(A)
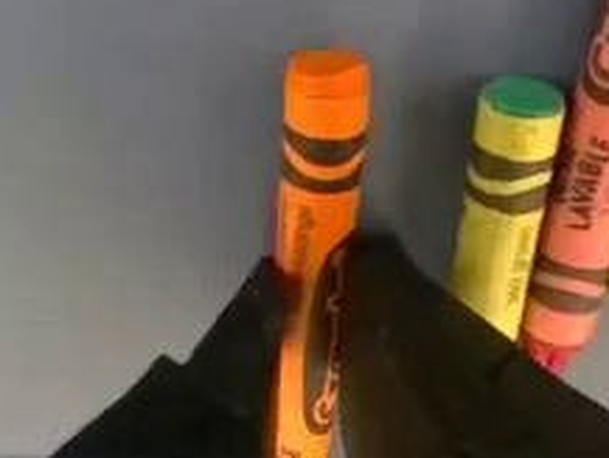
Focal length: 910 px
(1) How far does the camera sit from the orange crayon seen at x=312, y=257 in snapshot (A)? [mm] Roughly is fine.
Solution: I'd say 104mm.
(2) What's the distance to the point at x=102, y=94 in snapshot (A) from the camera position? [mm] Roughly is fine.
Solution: It's about 96mm away.
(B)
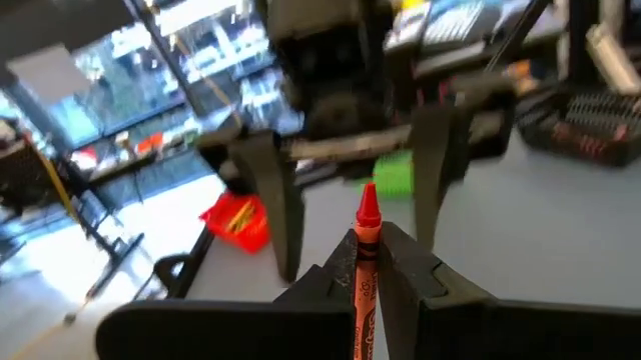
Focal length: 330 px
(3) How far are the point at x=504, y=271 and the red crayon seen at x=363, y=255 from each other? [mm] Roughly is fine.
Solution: I'd say 308mm.
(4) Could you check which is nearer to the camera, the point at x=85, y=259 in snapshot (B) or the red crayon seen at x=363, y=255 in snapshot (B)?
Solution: The red crayon seen at x=363, y=255 in snapshot (B), by the look of it.
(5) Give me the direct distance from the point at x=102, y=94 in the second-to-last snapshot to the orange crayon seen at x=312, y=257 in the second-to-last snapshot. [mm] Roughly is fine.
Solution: My estimate is 30mm.
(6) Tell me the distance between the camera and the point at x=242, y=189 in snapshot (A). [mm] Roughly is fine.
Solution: That's 104mm.
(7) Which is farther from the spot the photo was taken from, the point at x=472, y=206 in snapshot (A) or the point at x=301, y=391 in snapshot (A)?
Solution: The point at x=472, y=206 in snapshot (A) is the more distant one.
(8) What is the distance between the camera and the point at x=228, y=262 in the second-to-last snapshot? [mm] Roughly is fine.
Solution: The point at x=228, y=262 in the second-to-last snapshot sits about 109mm away.
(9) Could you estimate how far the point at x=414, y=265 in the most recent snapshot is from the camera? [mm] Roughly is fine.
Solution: About 73mm.
